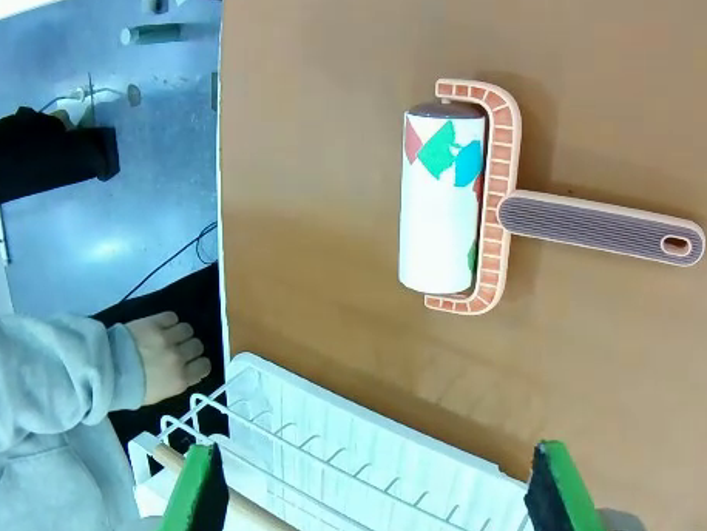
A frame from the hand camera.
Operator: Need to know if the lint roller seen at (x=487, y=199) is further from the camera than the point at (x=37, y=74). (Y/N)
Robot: N
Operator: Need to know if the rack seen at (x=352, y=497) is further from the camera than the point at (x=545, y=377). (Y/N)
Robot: Y
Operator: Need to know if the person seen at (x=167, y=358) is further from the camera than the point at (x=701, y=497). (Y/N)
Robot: Y
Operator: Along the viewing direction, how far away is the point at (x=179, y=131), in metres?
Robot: About 1.367 m
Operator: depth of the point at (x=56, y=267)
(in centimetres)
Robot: About 199.5 cm
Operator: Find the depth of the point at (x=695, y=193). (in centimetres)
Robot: About 26.2 cm
